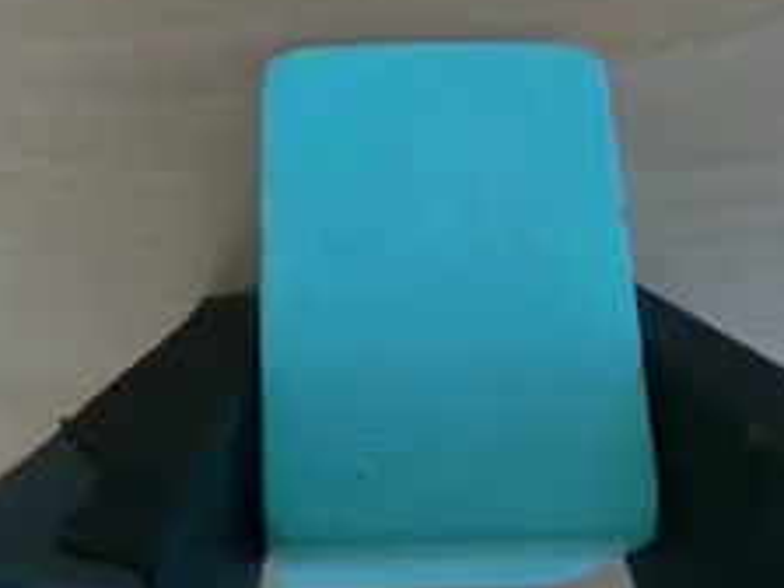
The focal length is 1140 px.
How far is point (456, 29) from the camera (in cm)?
10.3
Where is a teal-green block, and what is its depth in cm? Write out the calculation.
Position in the image: (446, 288)
Endpoints: (262, 321), (636, 310)
Size in the image = sqrt((636 - 262)^2 + (321 - 310)^2) = 374 px
True size: about 3.1 cm
Distance = focal length * true size / size in the image = 1140 * 3.1 / 374 = 9.4 cm
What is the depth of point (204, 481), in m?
0.070
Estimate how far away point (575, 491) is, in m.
0.087
